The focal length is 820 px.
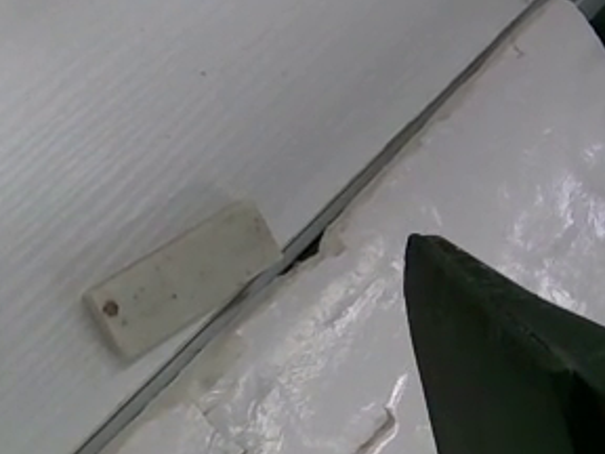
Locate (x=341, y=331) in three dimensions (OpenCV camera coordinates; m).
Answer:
(0.011, 0.031, 0.255)

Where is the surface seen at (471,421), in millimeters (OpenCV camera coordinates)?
(22, 26, 114)

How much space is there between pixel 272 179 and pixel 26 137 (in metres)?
0.075

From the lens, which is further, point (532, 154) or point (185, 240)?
point (532, 154)

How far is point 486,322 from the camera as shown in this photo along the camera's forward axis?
0.105 m

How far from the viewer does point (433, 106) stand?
28.9 centimetres

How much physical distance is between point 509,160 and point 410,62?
0.163ft

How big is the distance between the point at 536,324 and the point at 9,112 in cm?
16.3

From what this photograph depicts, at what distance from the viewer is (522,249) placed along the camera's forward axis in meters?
0.292

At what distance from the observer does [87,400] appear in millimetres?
219

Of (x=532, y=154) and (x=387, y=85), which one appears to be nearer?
(x=387, y=85)

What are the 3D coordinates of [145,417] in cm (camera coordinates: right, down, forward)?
(-4.3, 5.2, 22.6)

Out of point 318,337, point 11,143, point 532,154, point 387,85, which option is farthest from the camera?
point 532,154

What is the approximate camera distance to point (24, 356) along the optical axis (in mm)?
212

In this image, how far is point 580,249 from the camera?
1.002 feet

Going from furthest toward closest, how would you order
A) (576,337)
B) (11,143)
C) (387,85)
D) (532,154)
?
(532,154) > (387,85) > (11,143) > (576,337)

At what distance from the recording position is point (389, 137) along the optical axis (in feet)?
0.898

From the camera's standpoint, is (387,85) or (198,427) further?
(387,85)

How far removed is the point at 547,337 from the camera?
0.097m

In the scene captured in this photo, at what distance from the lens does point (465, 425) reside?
0.117 m

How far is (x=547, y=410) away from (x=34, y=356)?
6.25 inches

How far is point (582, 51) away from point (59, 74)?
7.79 inches
